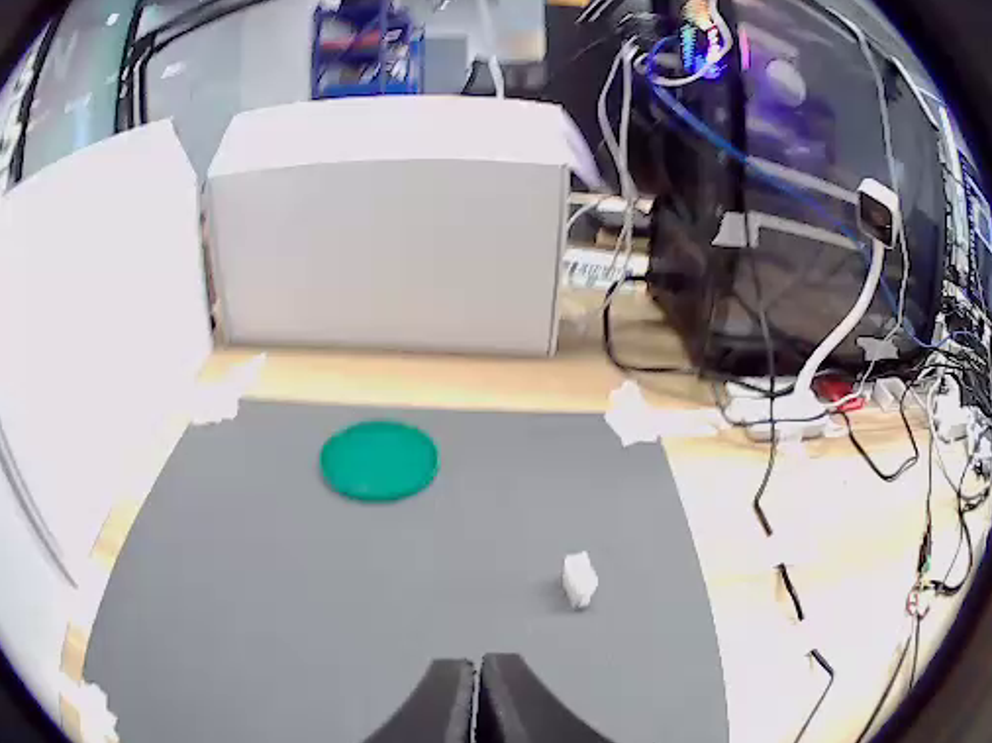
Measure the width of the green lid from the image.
8.5 cm
